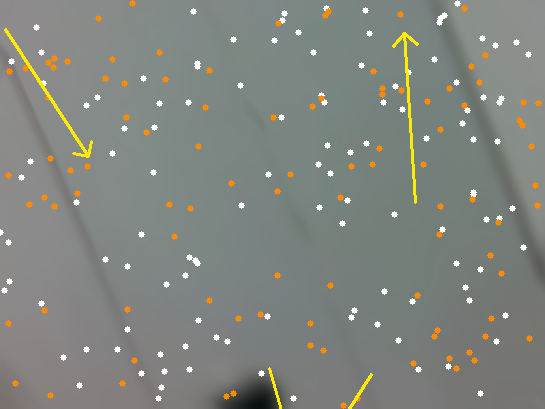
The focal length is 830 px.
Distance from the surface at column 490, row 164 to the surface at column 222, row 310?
1.9 feet

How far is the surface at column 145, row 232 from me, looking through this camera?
5.2 feet

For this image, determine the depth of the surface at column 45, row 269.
5.2 feet

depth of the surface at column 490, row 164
5.0 feet

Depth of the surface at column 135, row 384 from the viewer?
5.3 feet

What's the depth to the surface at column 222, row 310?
5.2 feet

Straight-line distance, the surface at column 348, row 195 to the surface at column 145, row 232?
1.3 feet

